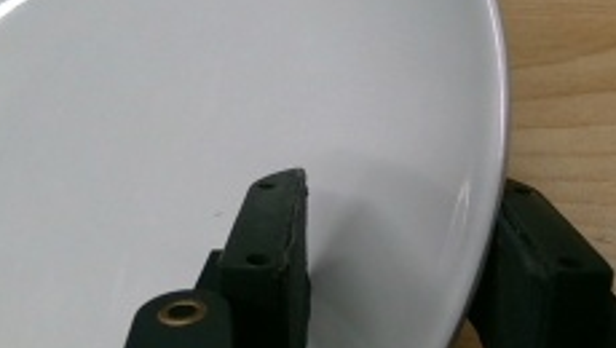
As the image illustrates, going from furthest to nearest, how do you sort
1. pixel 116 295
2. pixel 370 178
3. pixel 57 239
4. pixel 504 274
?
pixel 57 239 > pixel 116 295 > pixel 370 178 > pixel 504 274

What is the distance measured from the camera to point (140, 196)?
0.481 ft

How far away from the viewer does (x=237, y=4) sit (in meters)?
0.16

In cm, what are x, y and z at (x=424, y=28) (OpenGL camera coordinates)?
(2.0, 2.5, -10.0)

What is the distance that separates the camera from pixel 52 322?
139 millimetres

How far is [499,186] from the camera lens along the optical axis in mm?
81

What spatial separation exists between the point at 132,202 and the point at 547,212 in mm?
102

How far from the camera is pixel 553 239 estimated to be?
0.07m

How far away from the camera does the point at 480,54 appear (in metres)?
0.09

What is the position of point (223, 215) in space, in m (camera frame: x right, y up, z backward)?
(-0.018, -0.009, -0.123)

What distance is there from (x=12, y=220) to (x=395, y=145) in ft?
0.41

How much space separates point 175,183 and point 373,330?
7.1 cm

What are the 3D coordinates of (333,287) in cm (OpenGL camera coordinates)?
(0.4, -1.9, -9.4)

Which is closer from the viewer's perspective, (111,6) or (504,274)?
(504,274)

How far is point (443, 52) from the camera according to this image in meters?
0.10

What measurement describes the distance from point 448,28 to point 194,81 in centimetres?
8.3

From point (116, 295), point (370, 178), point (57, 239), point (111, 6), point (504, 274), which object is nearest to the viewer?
point (504, 274)

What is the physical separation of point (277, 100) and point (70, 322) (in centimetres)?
7.0

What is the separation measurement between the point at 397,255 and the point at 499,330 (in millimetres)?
19

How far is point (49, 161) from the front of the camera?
17.5cm

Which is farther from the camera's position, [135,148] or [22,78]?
[22,78]

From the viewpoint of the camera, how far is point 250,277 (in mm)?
70

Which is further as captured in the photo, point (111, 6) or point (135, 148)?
point (111, 6)
